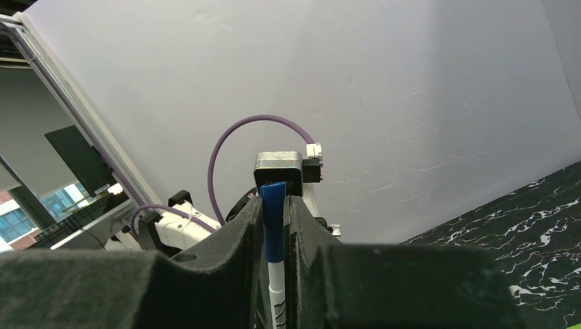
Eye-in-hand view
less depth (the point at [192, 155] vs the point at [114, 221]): The point at [192, 155].
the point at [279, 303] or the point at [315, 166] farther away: The point at [315, 166].
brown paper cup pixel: Not found.
